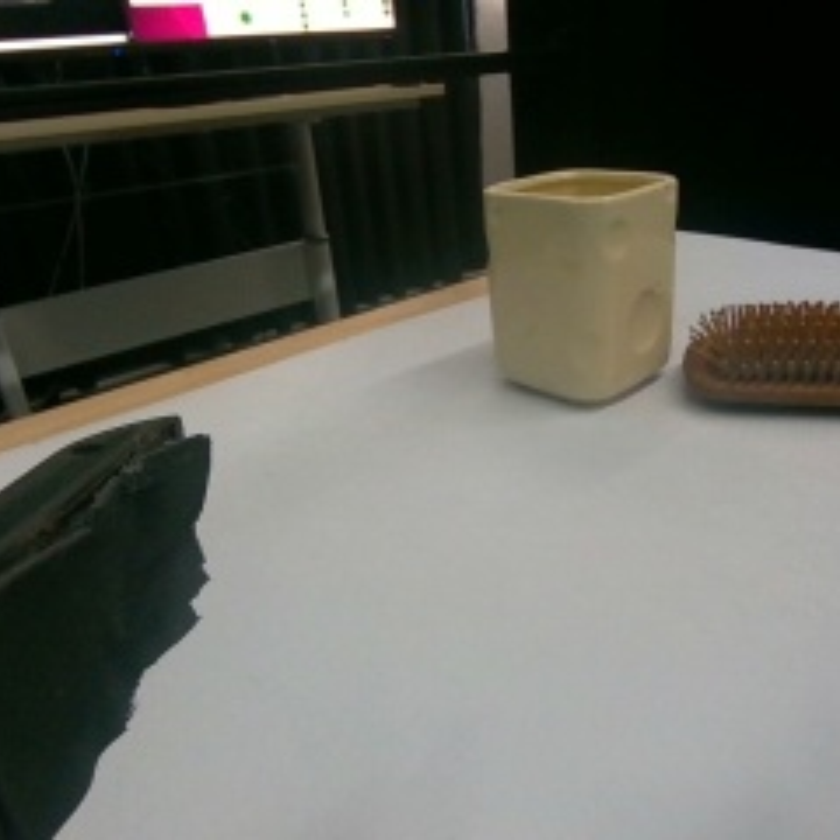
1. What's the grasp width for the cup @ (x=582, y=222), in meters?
I'd estimate 0.097 meters.
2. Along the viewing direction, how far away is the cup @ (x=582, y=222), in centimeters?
35.9 centimeters, roughly.
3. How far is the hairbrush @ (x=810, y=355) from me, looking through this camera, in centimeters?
37.3 centimeters or so.
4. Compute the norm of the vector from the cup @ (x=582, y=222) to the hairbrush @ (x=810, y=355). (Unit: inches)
I get 5.1 inches.
